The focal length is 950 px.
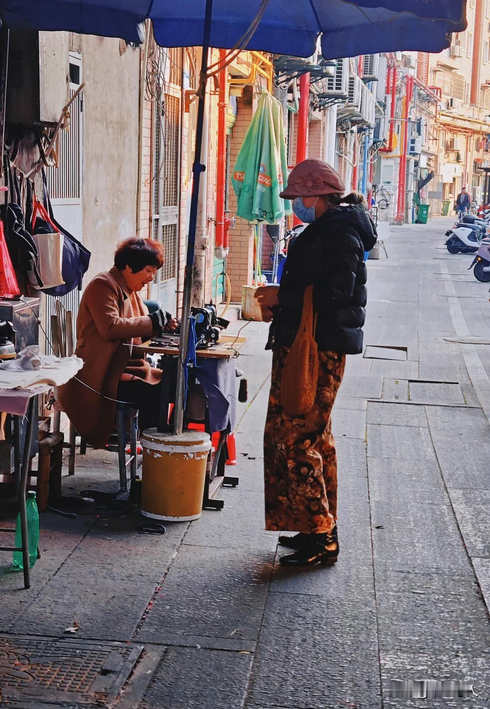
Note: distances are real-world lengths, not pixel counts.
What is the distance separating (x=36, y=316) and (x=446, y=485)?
10.0ft

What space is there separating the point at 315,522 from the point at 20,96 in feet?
10.4

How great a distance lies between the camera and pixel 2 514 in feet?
17.9

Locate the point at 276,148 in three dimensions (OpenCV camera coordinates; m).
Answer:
(0.46, -3.00, 13.78)

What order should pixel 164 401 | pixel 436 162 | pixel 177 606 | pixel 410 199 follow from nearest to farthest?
pixel 177 606
pixel 164 401
pixel 410 199
pixel 436 162

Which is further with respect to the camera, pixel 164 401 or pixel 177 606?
pixel 164 401

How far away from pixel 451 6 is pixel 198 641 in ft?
11.5

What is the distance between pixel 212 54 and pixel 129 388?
863 cm

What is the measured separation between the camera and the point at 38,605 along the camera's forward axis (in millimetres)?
4340

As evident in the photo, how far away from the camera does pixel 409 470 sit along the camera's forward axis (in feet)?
22.9

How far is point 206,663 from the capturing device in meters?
3.86

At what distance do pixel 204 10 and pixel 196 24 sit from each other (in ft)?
0.80

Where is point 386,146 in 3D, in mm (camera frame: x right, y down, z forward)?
(7759, -11381, 52031)

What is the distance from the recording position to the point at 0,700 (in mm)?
3484

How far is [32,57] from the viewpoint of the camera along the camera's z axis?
5.82 meters

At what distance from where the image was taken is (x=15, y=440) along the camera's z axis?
17.0ft

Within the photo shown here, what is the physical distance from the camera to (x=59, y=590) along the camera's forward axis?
4.54 metres

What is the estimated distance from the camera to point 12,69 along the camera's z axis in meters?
5.85

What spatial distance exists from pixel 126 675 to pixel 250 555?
4.94 feet

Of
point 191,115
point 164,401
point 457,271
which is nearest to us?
point 164,401

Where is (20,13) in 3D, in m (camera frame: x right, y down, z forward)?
(-1.27, -1.93, 5.36)

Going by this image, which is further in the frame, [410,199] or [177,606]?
[410,199]
